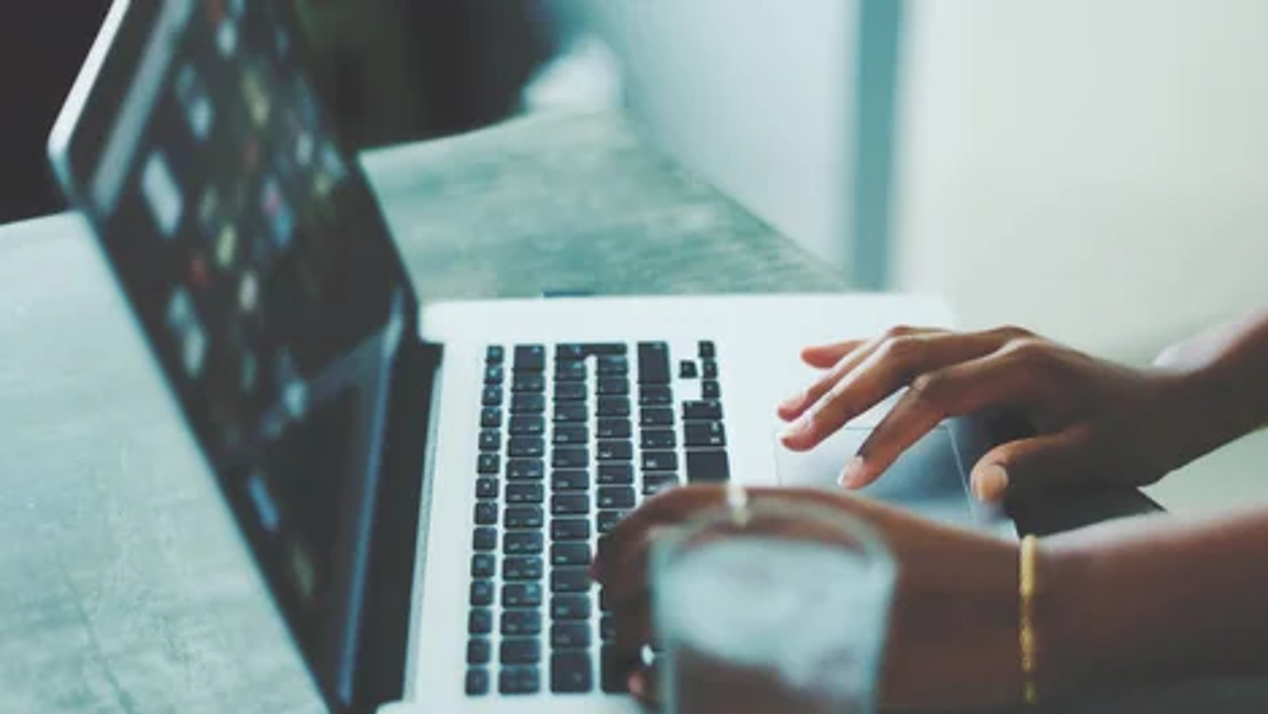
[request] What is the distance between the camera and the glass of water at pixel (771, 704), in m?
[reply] 0.656 meters
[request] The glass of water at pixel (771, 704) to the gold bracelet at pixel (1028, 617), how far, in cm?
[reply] 10.3 centimeters
